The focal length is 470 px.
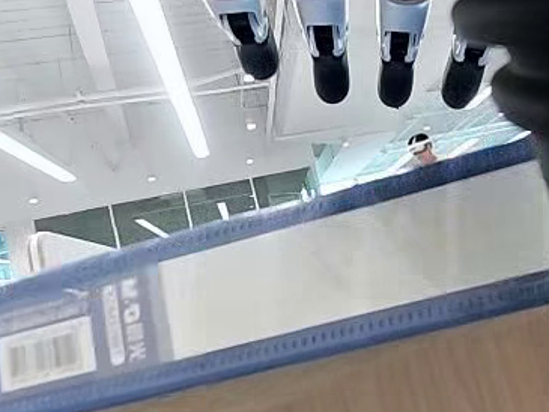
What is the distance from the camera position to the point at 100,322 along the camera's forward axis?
0.11 m

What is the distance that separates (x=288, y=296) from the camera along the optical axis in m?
0.11

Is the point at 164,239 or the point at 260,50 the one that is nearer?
the point at 164,239

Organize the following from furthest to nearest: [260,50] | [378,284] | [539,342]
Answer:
[539,342] > [260,50] > [378,284]

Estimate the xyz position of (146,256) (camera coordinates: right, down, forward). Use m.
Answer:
(-0.028, 0.011, 0.114)

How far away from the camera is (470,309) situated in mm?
96

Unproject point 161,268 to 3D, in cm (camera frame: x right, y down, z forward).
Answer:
(-2.5, 1.4, 11.3)

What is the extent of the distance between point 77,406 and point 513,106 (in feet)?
0.35

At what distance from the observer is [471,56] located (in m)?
0.15

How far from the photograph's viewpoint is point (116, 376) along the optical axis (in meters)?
0.11

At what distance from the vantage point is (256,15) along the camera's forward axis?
15.2 centimetres

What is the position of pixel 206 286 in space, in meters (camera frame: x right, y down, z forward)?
(-0.015, 0.018, 0.110)

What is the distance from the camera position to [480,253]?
97mm

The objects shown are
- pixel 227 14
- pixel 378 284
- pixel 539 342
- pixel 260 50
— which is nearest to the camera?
pixel 378 284

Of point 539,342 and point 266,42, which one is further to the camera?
point 539,342

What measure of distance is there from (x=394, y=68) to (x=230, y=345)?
0.13m

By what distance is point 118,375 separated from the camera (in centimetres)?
11.0

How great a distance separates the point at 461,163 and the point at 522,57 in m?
0.05

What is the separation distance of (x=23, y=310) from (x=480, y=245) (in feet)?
0.34

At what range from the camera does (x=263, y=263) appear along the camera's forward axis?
0.11m

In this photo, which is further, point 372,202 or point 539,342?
point 539,342

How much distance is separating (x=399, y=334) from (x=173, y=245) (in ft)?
0.18

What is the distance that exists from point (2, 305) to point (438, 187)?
0.10m
